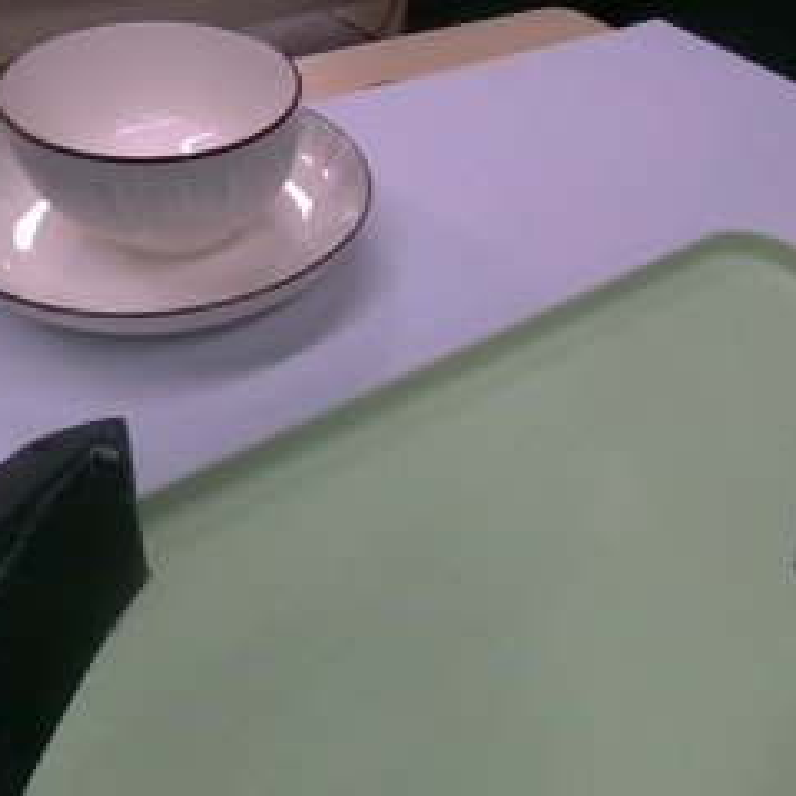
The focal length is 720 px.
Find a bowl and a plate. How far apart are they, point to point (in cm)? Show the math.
Bowl: at (147, 107), depth ≈ 31.8 cm
Plate: at (71, 276), depth ≈ 29.2 cm
Difference in the image plane ≈ 8.3 cm
Depth difference = 31.8 − 29.2 = 2.6 cm
Total distance = √(difference in the image plane² + depth difference²) = √(8.3² + 2.6²) = 8.7 cm
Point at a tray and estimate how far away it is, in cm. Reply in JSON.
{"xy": [475, 601], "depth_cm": 21.2}
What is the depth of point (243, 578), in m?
0.21
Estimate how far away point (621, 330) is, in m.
0.30
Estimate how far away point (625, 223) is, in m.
0.36
